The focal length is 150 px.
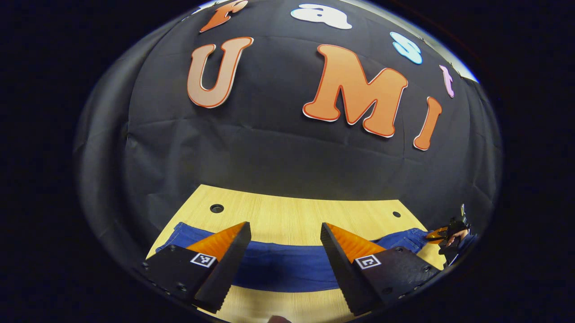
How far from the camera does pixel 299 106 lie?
448 millimetres

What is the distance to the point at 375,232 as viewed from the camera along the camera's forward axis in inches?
19.34

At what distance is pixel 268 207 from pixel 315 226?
0.226 metres

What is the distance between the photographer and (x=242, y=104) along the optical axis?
1.440 feet

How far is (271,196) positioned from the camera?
2.251 ft

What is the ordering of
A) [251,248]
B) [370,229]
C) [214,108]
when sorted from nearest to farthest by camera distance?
1. [251,248]
2. [214,108]
3. [370,229]

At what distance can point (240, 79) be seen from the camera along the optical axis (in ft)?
1.259

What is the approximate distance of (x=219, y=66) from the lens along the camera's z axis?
0.350m

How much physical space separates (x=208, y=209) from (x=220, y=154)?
0.266 meters

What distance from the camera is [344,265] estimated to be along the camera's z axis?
0.071 meters

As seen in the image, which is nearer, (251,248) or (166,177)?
(251,248)

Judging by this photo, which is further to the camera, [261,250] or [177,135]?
[177,135]

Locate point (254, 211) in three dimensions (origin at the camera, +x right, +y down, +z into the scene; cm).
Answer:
(-13.5, 22.2, 56.0)

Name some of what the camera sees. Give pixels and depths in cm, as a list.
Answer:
- jeans [287, 269]: 31.4 cm
- pale wood tabletop [292, 215]: 57.7 cm

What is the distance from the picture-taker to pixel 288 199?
68.3 cm

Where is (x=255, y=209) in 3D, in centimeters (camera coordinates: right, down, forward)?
(-13.4, 21.5, 57.8)

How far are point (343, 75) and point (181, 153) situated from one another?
2.489ft

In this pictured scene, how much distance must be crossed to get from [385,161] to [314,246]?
52.3 centimetres
